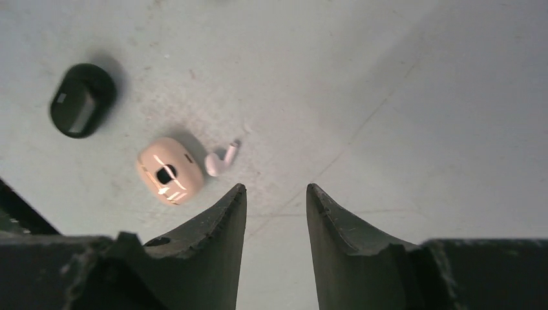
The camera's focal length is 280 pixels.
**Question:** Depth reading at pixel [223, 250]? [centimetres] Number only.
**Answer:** 8.8

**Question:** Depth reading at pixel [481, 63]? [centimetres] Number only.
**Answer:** 16.1

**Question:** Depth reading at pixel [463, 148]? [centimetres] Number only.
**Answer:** 17.8

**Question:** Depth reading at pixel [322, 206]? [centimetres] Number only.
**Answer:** 10.5

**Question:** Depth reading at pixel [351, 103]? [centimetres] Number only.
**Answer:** 18.5

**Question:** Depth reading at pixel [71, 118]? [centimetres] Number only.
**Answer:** 21.5

